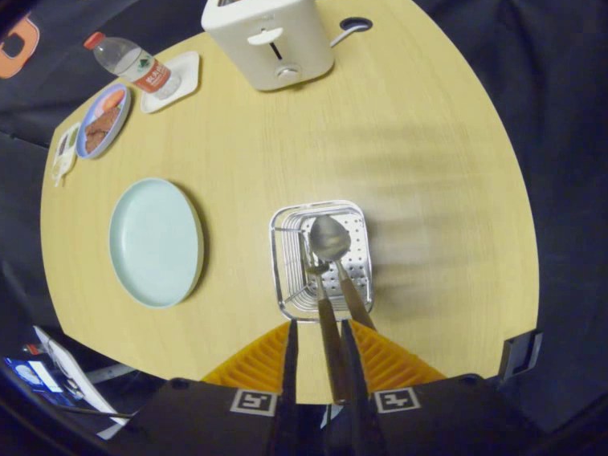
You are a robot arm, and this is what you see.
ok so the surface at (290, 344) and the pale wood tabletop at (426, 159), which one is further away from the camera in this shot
The pale wood tabletop at (426, 159).
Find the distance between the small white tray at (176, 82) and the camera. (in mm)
357 millimetres.
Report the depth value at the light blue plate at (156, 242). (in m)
0.344 metres.
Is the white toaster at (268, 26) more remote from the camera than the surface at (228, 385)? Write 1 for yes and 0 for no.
1
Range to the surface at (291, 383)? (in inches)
3.3 inches.
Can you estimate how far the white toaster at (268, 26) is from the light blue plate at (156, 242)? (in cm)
35.6 centimetres.
